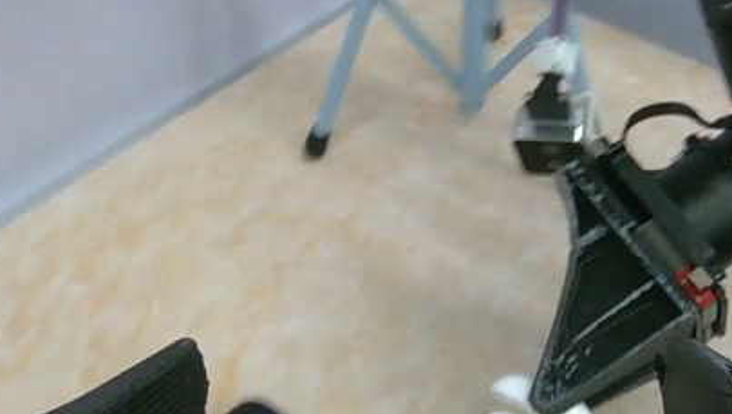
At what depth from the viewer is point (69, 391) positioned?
53.3cm

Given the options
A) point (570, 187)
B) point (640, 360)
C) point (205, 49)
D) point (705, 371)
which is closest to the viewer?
point (705, 371)

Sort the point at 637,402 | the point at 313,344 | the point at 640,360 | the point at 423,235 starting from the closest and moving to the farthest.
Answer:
1. the point at 640,360
2. the point at 637,402
3. the point at 313,344
4. the point at 423,235

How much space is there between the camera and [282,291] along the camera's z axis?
0.58 metres

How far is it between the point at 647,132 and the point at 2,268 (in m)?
0.54

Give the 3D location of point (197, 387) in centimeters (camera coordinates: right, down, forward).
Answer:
(-3.0, 3.3, 14.3)

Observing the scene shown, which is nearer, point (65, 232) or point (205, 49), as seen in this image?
point (65, 232)

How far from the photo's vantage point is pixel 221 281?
594 millimetres

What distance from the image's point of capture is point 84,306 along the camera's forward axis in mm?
587

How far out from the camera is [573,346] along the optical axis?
346 mm

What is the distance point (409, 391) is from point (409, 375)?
0.042 ft

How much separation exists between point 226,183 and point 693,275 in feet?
1.43

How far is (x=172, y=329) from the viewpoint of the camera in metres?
0.56

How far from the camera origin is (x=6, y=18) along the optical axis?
0.61m

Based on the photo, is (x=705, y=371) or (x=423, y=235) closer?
(x=705, y=371)

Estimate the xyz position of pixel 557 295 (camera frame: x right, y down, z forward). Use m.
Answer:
(0.141, 0.065, 0.559)

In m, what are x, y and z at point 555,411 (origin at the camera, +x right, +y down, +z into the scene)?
(0.085, 0.091, 0.339)

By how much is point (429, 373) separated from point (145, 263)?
9.42 inches

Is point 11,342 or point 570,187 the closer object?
point 570,187

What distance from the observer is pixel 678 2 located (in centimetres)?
78.2

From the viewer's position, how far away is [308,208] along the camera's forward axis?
64.2cm

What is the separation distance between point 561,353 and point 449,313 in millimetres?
210

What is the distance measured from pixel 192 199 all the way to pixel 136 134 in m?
0.11
